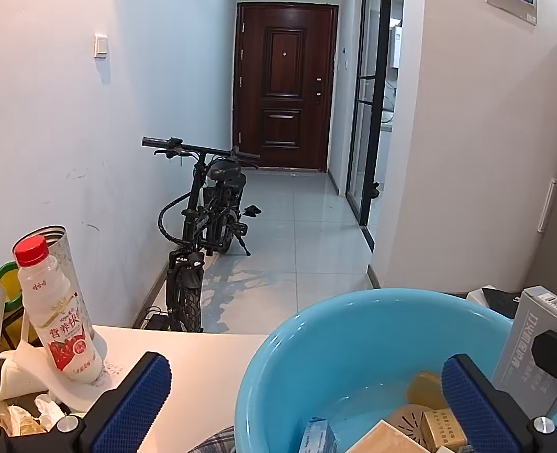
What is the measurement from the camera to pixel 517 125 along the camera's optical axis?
1189mm

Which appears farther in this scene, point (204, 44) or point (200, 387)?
point (204, 44)

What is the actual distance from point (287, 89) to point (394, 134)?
2441 millimetres

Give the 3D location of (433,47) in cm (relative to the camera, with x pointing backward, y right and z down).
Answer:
(-110.2, 63.2, -78.4)

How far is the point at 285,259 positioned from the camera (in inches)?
81.40

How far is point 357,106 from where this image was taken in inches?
107.76

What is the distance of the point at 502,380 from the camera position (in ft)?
0.404

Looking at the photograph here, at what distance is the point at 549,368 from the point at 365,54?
2.878m

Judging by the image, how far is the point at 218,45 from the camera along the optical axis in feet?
8.670

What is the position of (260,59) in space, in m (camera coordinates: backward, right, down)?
(-3.425, -0.235, -1.964)

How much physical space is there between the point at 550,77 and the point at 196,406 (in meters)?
1.901

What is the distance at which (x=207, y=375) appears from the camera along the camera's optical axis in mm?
356

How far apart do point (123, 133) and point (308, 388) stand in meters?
1.323

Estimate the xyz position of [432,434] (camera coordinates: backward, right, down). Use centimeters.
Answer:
(-22.8, 14.2, 19.1)

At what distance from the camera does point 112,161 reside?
1.171m

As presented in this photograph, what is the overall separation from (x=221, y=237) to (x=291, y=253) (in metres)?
0.558

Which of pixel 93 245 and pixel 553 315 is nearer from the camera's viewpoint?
pixel 553 315

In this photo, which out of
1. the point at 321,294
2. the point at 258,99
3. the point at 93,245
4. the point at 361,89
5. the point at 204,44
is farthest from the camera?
the point at 258,99

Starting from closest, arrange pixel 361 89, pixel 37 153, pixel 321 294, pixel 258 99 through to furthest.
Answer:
pixel 37 153 → pixel 321 294 → pixel 361 89 → pixel 258 99

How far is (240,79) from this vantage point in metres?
3.528

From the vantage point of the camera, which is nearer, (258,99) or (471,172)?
(471,172)

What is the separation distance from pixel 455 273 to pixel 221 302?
1.267 metres

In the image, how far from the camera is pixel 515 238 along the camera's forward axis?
143.0 cm
